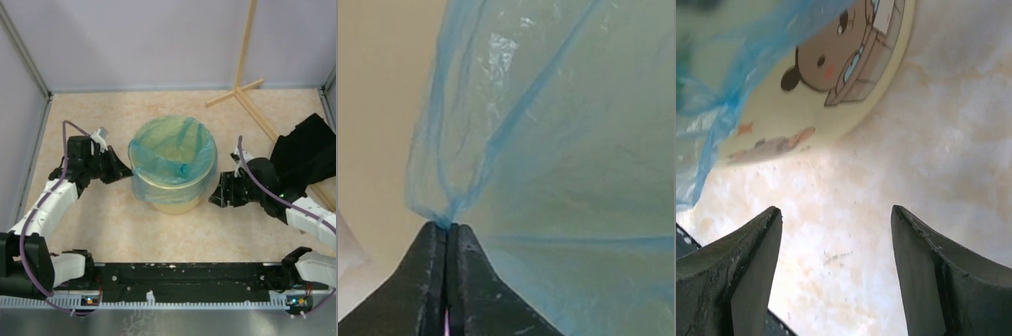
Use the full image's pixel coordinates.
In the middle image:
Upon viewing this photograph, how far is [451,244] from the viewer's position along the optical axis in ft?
0.417

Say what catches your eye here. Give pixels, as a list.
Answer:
- bin [380,124]

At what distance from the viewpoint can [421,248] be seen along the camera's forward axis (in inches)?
4.80

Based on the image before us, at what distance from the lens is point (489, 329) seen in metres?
0.084

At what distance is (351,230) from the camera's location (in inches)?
10.64

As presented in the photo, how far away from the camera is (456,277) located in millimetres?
106

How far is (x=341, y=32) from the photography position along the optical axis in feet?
0.797

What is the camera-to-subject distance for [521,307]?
9.3 centimetres
